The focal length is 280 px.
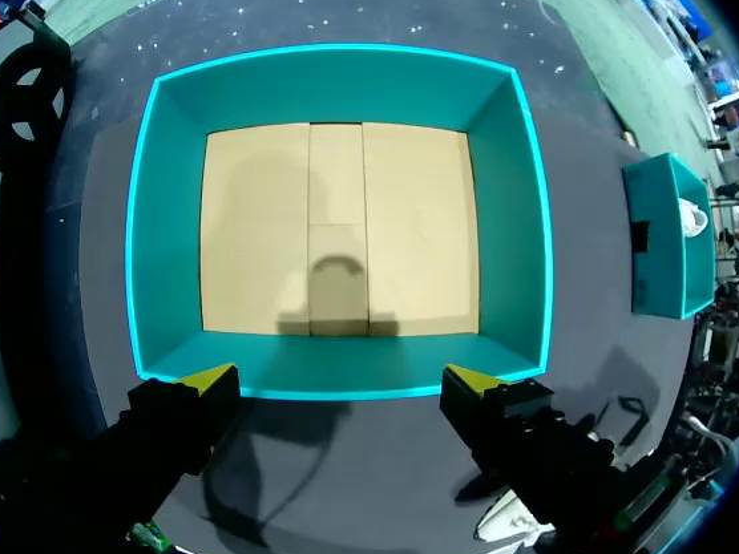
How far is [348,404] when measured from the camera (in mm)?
338

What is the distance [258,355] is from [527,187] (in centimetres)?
30.5

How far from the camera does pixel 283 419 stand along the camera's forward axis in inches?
13.02

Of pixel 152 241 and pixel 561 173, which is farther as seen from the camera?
pixel 561 173

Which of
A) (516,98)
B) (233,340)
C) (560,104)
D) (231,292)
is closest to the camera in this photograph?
(516,98)

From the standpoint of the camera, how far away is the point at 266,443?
330 millimetres

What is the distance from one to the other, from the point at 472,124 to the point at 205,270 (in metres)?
0.390

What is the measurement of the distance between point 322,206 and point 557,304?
0.370m

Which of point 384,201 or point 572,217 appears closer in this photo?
point 384,201

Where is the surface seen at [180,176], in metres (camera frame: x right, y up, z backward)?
(-0.213, 0.114, -0.250)

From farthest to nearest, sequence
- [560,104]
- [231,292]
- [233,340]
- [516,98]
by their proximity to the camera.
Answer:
[560,104], [231,292], [233,340], [516,98]

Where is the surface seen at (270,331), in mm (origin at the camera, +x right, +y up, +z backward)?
(-119, -66, -321)

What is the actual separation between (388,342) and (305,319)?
10.1 centimetres

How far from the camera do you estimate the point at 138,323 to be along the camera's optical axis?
7.29 inches

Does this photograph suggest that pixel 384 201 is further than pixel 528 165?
Yes

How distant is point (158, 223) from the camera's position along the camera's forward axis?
21.9 centimetres

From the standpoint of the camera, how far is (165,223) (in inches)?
9.12

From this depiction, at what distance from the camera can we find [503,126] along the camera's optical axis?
0.798 feet

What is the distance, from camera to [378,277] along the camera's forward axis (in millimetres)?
331

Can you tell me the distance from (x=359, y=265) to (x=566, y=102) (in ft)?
1.606

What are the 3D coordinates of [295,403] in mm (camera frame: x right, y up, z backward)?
(-94, -165, -331)

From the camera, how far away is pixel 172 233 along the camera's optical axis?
0.807ft

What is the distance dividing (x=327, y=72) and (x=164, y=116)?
6.92 inches
